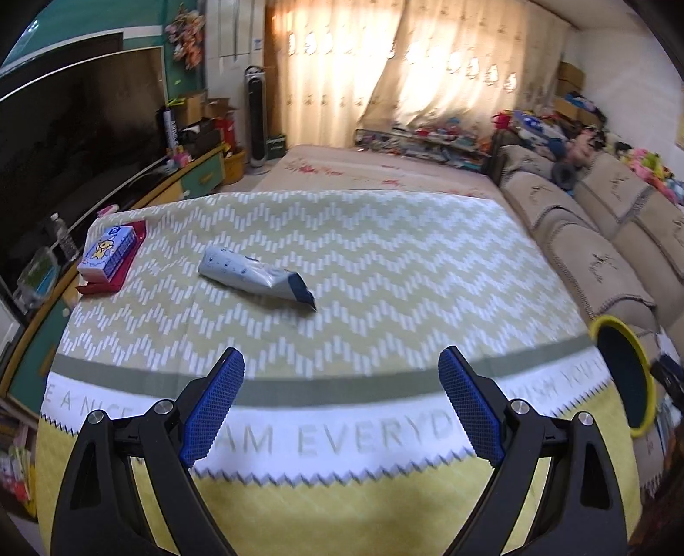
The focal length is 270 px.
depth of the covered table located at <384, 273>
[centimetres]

25.5 cm

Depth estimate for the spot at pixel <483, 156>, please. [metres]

2.036 m

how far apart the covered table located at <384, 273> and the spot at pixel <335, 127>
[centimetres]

256.4 cm

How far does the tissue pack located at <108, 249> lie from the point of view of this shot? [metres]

0.210 m

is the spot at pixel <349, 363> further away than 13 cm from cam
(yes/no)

yes

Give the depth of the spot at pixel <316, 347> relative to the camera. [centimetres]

19.4 cm

